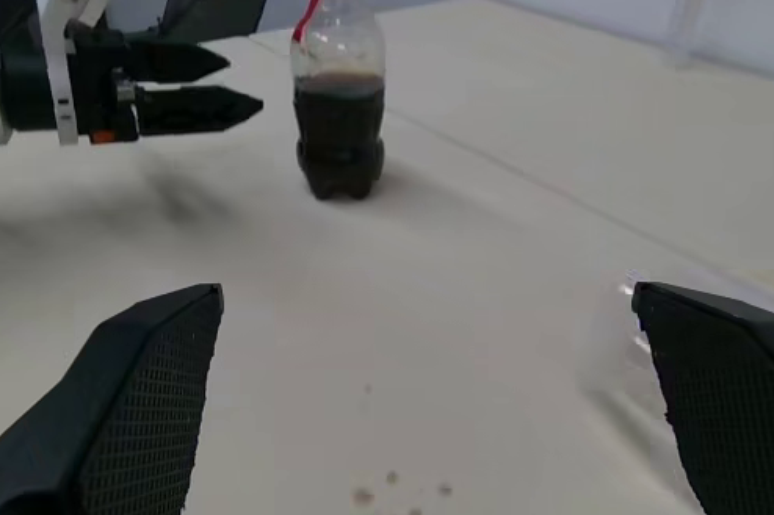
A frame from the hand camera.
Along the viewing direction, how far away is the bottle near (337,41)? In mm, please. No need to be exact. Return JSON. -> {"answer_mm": 372}
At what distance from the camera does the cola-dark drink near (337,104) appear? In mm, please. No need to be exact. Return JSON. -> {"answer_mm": 382}
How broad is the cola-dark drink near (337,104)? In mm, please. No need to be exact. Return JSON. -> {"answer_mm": 49}
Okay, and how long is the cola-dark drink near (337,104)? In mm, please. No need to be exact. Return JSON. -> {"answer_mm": 77}
